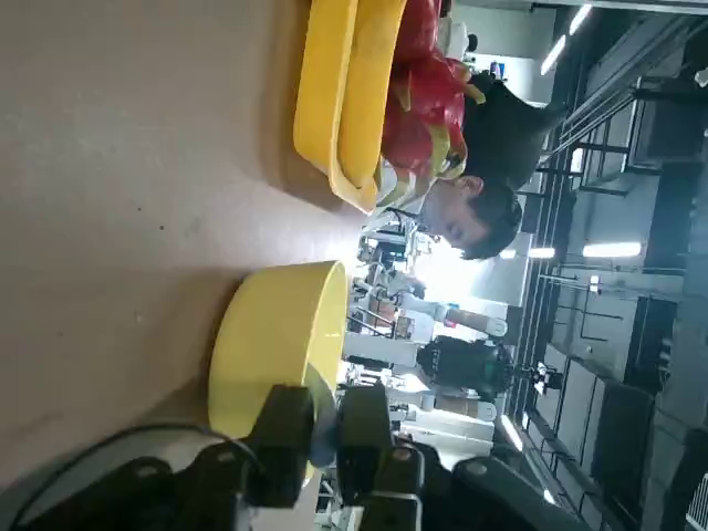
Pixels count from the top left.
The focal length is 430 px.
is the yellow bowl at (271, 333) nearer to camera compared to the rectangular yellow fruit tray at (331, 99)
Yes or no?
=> yes
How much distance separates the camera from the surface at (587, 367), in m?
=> approximately 5.97 m
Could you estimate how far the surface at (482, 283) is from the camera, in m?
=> approximately 6.99 m
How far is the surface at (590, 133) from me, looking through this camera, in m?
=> approximately 6.49 m
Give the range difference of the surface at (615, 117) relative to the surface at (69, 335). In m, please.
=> approximately 5.90 m
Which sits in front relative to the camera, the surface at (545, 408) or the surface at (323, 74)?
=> the surface at (323, 74)
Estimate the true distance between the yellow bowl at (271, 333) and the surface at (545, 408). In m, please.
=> approximately 7.50 m
